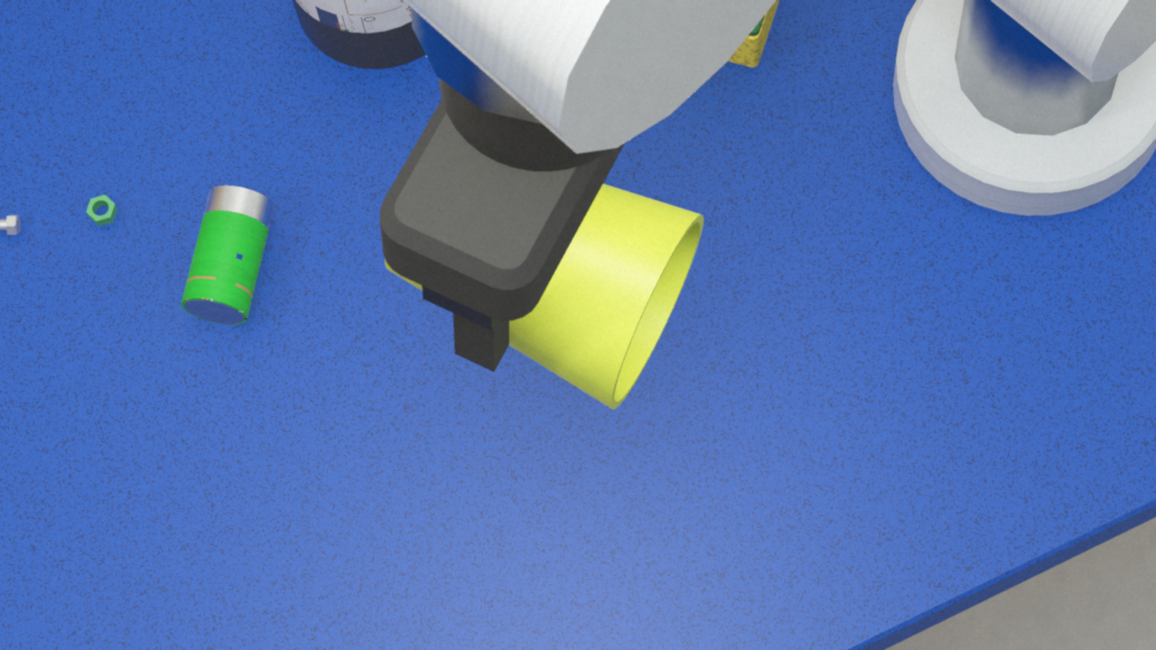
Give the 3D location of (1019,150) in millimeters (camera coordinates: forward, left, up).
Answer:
(1292, -213, 85)

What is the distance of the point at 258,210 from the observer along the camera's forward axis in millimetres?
1310

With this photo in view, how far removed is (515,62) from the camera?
69.7 cm

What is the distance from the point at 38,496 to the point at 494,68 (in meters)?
0.649

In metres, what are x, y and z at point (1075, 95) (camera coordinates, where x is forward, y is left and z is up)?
(1.258, -0.234, 0.108)

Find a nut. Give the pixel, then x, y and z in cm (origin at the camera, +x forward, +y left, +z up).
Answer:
(98, 203), at (134.3, 24.1, 6.1)

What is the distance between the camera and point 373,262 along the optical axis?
1327 millimetres

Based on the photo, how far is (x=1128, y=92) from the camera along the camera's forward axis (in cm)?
130.0

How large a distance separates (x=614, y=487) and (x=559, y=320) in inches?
14.02

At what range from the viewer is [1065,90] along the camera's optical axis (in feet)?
4.097

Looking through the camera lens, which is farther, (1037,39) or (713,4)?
(1037,39)

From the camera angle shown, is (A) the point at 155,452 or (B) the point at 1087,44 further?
(A) the point at 155,452

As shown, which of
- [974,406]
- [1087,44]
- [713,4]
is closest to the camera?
[713,4]

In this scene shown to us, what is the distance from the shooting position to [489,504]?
127.7cm

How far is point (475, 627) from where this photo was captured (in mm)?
1255

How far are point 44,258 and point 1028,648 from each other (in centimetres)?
82.3

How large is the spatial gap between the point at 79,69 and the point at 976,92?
1.501ft

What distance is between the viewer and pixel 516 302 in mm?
829
